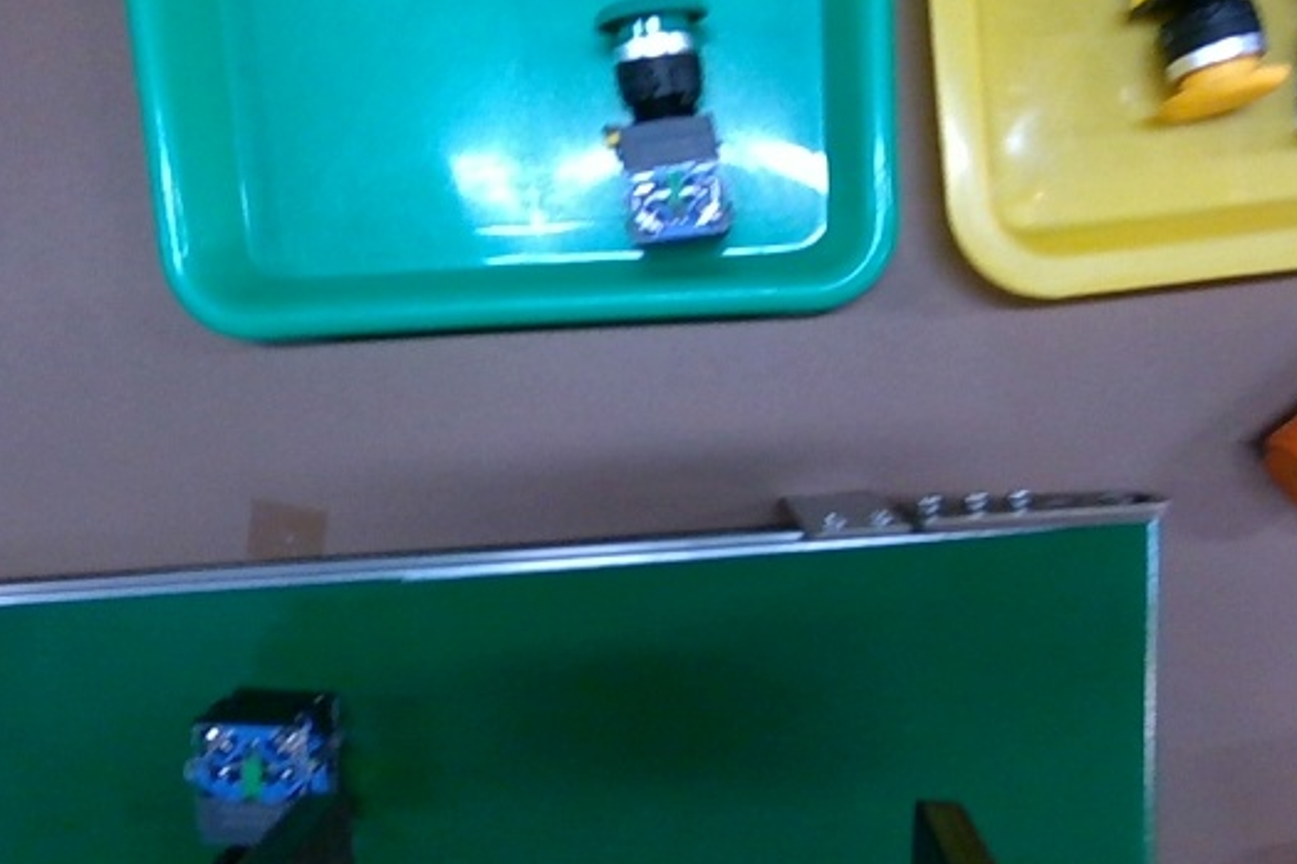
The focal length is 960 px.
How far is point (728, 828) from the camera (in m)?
0.311
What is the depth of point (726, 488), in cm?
36.4
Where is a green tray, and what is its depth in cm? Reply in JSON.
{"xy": [377, 70], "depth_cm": 33.9}
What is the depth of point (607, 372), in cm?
35.7
